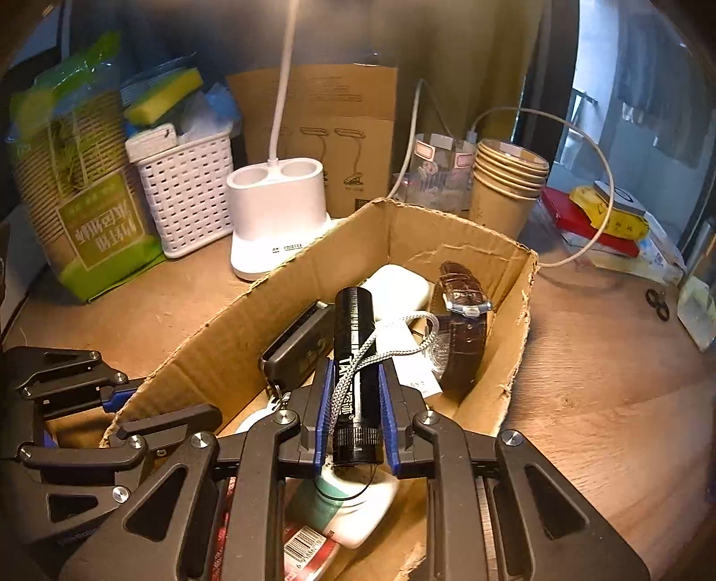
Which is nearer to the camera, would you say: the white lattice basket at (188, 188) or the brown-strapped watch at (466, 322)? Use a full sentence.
The nearer to the camera, of the white lattice basket at (188, 188) and the brown-strapped watch at (466, 322), is the brown-strapped watch.
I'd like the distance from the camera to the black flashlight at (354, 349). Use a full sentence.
The camera sees the black flashlight at (354, 349) at a depth of 0.120 m.
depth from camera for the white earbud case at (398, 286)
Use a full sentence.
The distance from the camera to the white earbud case at (398, 286) is 0.196 m.
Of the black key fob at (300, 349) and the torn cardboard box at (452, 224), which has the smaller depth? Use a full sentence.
Depth-wise, of the black key fob at (300, 349) and the torn cardboard box at (452, 224), the nearer is the black key fob.
